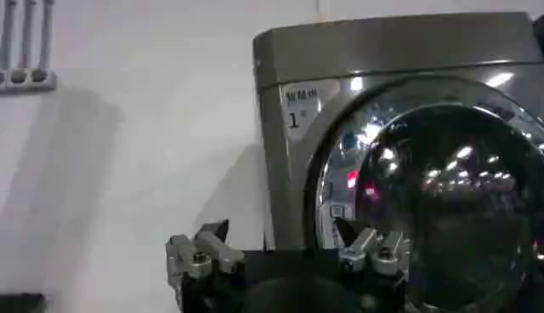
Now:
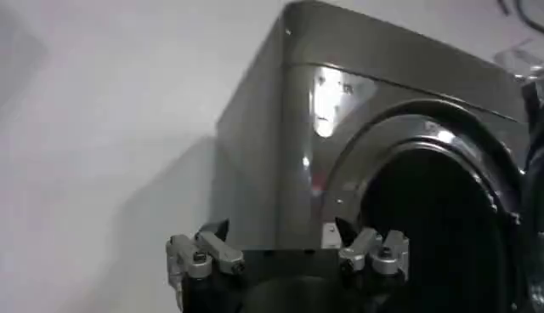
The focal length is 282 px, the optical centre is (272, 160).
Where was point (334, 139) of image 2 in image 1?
[308, 139]
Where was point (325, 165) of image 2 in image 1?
[303, 162]
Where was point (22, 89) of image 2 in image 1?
[109, 146]
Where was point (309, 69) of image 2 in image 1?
[277, 88]
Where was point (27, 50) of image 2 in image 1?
[105, 116]
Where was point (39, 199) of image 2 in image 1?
[138, 225]
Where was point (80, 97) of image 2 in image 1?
[146, 140]
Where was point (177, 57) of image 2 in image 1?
[210, 84]
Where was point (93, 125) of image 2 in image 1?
[161, 160]
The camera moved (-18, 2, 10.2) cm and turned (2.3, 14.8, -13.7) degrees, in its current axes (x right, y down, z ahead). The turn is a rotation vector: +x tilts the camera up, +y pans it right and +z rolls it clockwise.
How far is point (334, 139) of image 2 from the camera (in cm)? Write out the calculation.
Same point in image 1: (308, 139)
Lens distortion: small
Corrected for the turn = (308, 139) rotated by (-2.3, -14.8, 13.7) degrees = (238, 151)
Disparity in x = 238 − 334 = -96 px
Pixels from centre = 238 − 272 = -34 px
Depth = (focal length × move right − pixels from centre × move ahead) / disparity = (282 × (-18) − (-34) × 10.2) / (-96) = (-5076 − (-346.8)) / (-96) = -4729.2 / (-96) = 49.3 cm
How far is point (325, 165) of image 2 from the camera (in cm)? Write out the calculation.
Same point in image 1: (303, 162)
Lens distortion: small
Corrected for the turn = (303, 162) rotated by (-2.3, -14.8, 13.7) degrees = (228, 172)
Disparity in x = 228 − 325 = -97 px
Pixels from centre = 228 − 272 = -44 px
Depth = (focal length × move right − pixels from centre × move ahead) / disparity = (282 × (-18) − (-44) × 10.2) / (-97) = (-5076 − (-448.8)) / (-97) = -4627.2 / (-97) = 47.7 cm
